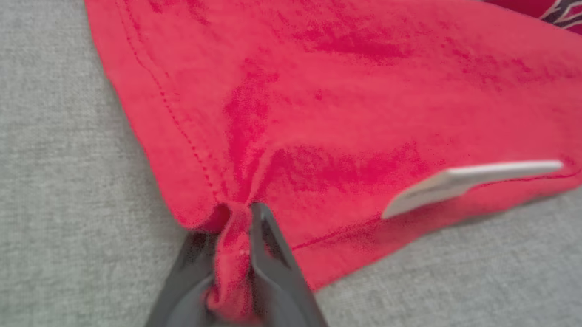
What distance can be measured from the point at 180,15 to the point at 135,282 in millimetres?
111

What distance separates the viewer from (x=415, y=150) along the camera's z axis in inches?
5.03

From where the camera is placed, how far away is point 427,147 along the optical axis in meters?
0.130

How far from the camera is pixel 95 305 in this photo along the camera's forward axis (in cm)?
7.5

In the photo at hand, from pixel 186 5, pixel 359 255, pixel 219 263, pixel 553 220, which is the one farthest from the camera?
pixel 186 5

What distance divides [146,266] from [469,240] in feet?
0.307

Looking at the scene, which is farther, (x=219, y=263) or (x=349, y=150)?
(x=349, y=150)

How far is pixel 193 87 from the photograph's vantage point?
0.400 feet

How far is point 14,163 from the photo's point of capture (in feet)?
0.298

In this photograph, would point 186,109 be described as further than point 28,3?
No

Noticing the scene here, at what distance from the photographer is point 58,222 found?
0.275 feet

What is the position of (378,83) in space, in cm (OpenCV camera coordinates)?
(3.3, -3.1, 14.7)

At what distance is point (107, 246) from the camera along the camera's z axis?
0.274 ft

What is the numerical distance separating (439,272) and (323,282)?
34 millimetres

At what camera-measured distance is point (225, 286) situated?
74mm

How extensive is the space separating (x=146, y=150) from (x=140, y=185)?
0.010m

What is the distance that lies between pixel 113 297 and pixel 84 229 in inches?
0.78

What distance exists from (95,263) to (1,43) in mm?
97

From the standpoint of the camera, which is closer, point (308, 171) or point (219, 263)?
point (219, 263)

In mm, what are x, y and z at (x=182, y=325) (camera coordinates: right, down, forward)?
(-20, 29, 62)

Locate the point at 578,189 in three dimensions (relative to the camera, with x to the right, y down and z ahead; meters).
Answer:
(0.104, 0.010, 0.143)

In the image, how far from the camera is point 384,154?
0.122 metres

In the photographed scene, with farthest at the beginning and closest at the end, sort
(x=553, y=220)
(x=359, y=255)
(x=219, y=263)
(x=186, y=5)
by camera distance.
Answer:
(x=186, y=5), (x=553, y=220), (x=359, y=255), (x=219, y=263)
